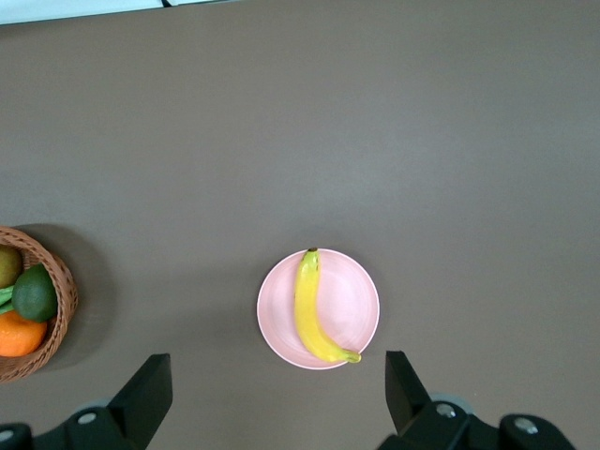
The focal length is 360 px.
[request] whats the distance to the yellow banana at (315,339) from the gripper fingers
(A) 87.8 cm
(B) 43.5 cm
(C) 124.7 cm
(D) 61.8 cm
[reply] B
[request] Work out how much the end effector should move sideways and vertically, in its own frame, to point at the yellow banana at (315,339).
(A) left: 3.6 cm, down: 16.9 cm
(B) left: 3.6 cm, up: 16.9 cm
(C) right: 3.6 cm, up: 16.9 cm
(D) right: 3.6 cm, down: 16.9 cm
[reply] D
